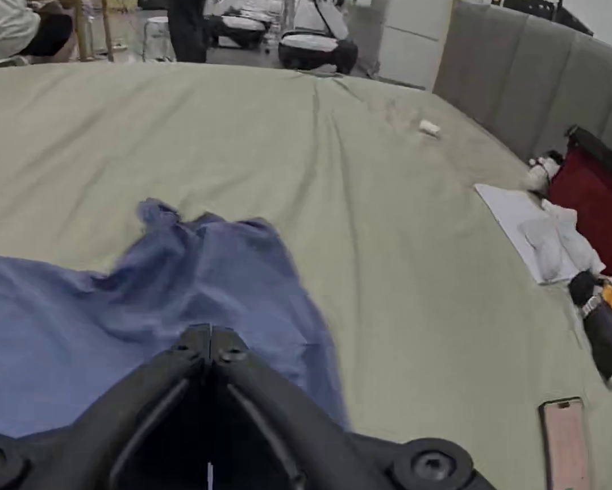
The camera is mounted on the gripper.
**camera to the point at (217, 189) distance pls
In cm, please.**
Roughly 37.2cm from the viewpoint.

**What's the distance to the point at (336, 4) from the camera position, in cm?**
Looks like 232.2cm.

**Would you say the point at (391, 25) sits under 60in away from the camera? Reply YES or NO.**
NO

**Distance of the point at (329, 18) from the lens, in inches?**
93.6in or so.

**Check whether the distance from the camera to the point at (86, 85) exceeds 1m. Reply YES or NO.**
NO

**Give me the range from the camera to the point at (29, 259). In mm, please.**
Roughly 222mm.

